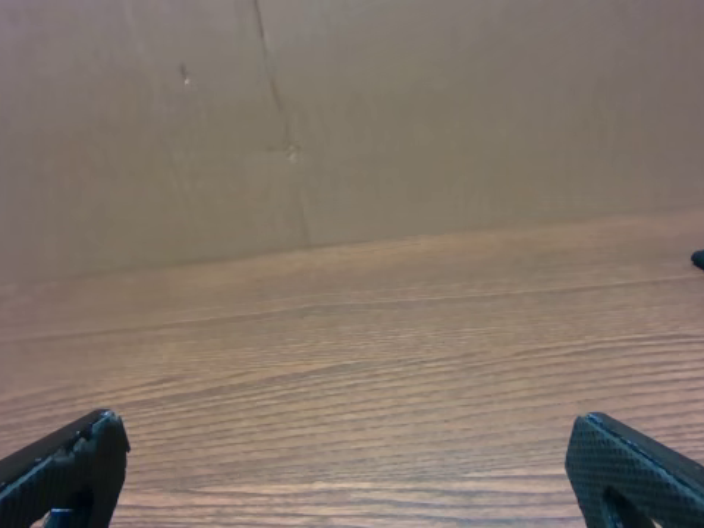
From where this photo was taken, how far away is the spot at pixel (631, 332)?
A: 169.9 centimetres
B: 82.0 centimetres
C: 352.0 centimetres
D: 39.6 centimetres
D
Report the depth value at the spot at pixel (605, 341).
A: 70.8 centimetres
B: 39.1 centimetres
B
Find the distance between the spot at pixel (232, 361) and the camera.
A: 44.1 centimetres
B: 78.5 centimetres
A
